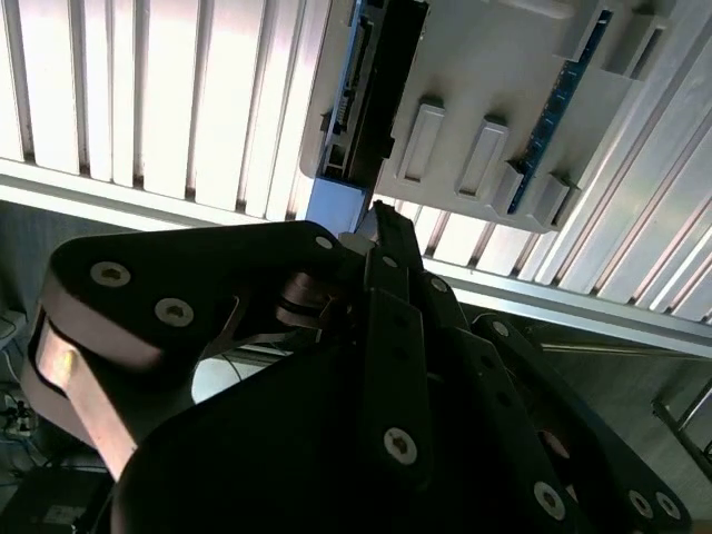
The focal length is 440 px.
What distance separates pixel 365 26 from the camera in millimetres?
148

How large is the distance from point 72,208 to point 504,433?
37.5 centimetres

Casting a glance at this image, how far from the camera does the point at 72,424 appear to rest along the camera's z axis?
0.270 feet

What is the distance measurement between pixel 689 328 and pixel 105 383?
498mm

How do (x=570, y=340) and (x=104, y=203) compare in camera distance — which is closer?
(x=104, y=203)

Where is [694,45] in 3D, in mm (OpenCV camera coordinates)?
(224, -145, 287)

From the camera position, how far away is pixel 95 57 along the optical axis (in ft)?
0.95

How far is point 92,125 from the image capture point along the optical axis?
1.027 feet

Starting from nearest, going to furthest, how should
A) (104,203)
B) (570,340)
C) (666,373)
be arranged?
(104,203) → (570,340) → (666,373)

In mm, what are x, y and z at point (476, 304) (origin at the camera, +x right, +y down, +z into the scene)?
(110, 36, 397)

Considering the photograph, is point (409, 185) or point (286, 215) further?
point (286, 215)

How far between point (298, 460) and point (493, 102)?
291 mm

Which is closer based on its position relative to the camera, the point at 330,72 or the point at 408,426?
the point at 408,426

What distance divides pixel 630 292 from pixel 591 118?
0.17 m

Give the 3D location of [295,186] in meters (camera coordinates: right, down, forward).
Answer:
(-0.046, -0.060, 0.339)

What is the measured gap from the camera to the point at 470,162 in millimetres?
314

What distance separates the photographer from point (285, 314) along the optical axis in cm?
11.0

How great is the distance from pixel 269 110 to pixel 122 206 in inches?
5.71

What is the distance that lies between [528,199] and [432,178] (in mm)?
78

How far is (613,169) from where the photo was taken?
1.084 ft

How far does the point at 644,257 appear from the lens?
1.218ft

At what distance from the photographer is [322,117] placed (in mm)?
305

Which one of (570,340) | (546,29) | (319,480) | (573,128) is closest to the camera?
(319,480)
